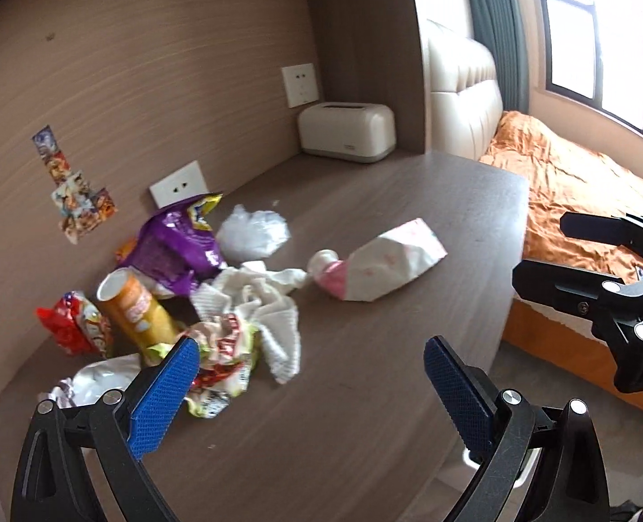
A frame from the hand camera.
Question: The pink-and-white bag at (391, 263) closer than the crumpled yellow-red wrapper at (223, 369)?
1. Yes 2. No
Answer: 2

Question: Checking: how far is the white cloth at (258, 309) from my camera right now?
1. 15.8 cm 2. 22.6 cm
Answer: 2

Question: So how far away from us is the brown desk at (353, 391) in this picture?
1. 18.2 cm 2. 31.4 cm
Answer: 1

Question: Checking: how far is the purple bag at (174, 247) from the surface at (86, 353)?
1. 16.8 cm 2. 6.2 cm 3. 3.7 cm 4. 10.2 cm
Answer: 1

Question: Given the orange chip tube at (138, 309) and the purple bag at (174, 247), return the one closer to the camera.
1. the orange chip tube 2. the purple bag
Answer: 1

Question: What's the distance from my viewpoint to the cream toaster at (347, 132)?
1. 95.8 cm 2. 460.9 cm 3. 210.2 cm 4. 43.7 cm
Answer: 4

